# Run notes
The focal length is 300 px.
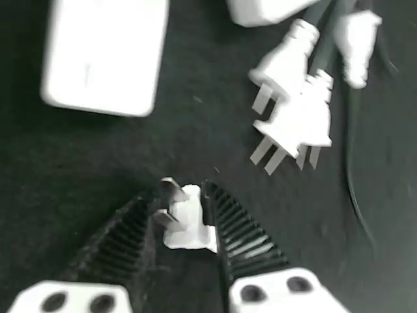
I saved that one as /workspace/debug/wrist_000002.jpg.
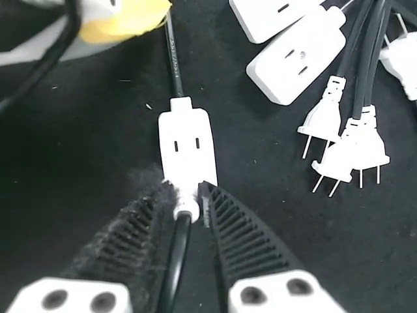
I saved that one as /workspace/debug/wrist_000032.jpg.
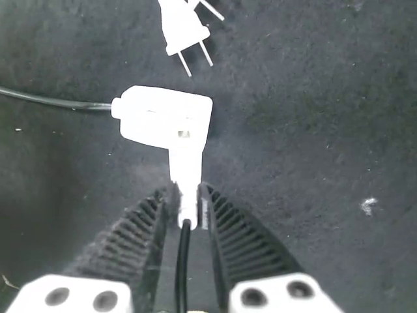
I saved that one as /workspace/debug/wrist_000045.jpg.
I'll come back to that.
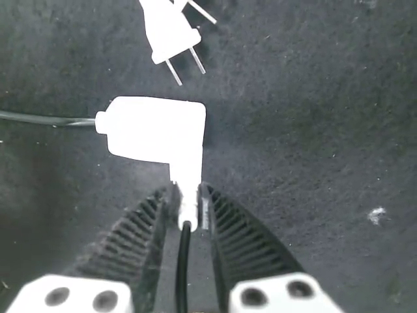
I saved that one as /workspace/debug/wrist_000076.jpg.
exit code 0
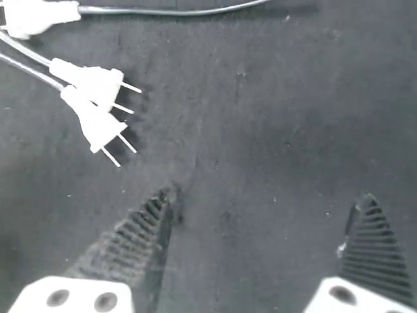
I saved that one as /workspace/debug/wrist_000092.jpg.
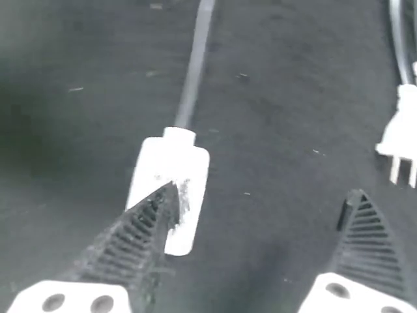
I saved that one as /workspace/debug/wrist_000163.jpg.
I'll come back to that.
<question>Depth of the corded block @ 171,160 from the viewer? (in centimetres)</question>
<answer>The corded block @ 171,160 sits about 14.6cm away.</answer>
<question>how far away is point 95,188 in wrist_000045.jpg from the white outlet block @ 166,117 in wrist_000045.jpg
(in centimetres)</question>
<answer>Estimated: 8.9cm.</answer>
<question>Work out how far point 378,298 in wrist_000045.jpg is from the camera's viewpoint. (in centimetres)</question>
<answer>Point 378,298 in wrist_000045.jpg sits about 23.3cm away.</answer>
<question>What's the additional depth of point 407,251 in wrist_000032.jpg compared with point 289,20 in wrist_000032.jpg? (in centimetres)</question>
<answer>Something like 6.9cm.</answer>
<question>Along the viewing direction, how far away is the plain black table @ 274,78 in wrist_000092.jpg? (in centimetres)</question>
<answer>Roughly 16.9cm from the viewpoint.</answer>
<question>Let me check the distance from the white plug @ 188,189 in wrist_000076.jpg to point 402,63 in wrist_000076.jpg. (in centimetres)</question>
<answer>Somewhere around 11.7cm.</answer>
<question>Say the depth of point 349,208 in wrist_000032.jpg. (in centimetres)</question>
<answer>20.4cm or so.</answer>
